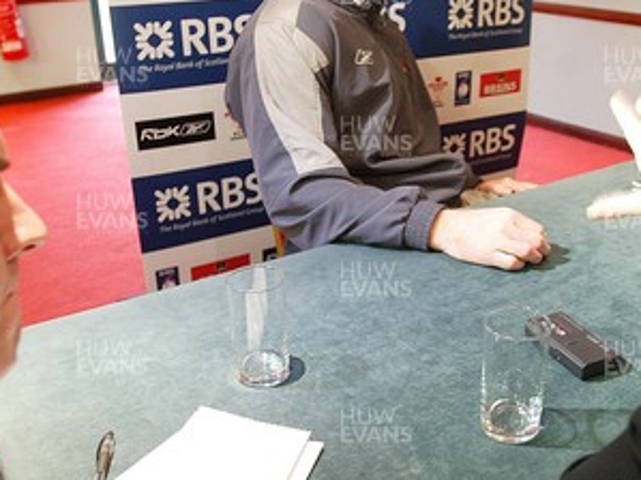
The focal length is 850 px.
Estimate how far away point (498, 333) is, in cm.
83.0
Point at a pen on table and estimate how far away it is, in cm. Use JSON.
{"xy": [99, 476], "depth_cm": 74.1}
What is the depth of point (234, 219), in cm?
193.8
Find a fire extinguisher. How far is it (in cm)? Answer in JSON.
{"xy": [3, 18], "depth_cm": 429.3}
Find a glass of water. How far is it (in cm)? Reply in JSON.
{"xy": [513, 373], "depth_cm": 83.7}
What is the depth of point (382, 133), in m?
1.545
